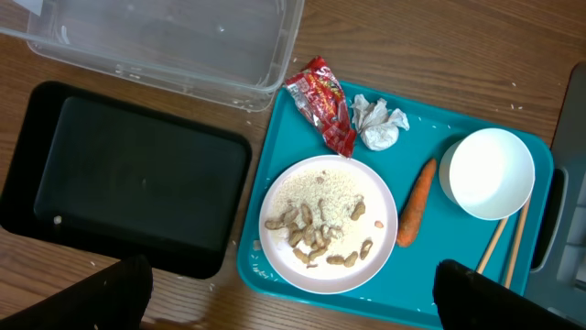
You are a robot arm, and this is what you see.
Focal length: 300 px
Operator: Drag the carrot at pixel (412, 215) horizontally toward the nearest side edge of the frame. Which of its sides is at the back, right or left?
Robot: Left.
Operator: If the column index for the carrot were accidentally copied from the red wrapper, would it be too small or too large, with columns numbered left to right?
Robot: Too small.
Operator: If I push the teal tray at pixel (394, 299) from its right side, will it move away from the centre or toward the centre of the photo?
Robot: Toward the centre.
